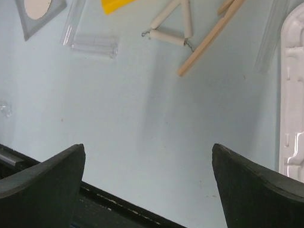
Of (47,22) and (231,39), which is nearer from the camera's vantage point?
(231,39)

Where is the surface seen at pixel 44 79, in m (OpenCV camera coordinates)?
(-0.207, -0.066, 0.447)

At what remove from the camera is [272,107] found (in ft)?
0.878

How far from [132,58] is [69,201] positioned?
0.269m

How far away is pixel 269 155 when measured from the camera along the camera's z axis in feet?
0.880

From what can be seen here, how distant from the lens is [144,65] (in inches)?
13.60

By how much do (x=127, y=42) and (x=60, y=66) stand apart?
0.146 metres

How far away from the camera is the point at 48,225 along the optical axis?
0.308 ft

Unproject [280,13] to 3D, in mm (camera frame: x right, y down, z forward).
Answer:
(144, -113, 266)

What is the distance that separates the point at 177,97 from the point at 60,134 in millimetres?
235

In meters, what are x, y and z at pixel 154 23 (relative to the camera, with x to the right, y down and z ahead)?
(0.003, -0.126, 0.332)

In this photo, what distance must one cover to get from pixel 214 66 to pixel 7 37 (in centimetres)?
45.1

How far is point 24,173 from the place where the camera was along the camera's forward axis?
9.5cm

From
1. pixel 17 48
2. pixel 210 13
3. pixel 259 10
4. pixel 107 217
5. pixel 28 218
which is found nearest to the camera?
pixel 28 218

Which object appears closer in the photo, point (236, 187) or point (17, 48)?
point (236, 187)

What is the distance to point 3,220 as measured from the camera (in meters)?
0.066

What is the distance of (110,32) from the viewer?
37.5 centimetres

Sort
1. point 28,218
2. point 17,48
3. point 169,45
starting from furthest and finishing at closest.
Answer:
1. point 17,48
2. point 169,45
3. point 28,218

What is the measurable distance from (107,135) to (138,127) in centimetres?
6.0

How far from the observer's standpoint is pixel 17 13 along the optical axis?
19.15 inches

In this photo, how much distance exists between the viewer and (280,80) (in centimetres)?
26.4

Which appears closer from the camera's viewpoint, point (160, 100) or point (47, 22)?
point (160, 100)

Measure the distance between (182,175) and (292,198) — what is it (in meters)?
0.258
